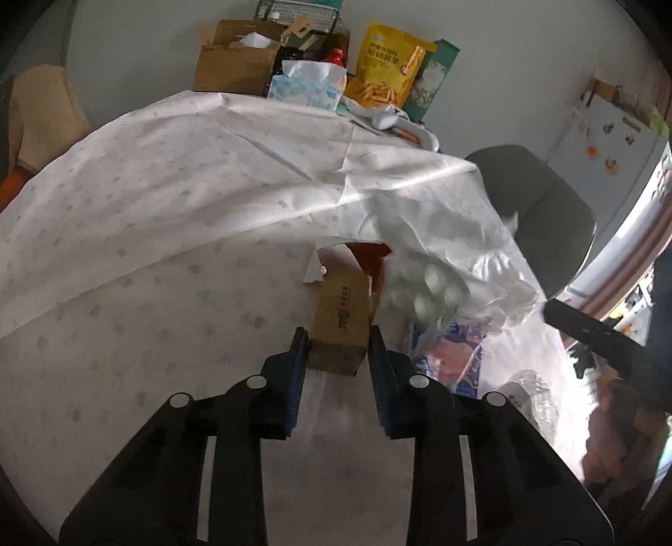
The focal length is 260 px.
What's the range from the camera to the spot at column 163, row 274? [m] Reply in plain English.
0.135 m, roughly.
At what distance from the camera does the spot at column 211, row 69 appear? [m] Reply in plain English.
It's about 0.365 m away.
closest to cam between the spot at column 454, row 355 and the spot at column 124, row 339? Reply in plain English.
The spot at column 124, row 339 sits closer.
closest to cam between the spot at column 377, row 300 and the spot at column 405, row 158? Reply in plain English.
Going with the spot at column 377, row 300.
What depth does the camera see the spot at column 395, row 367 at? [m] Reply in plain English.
Roughly 0.087 m.
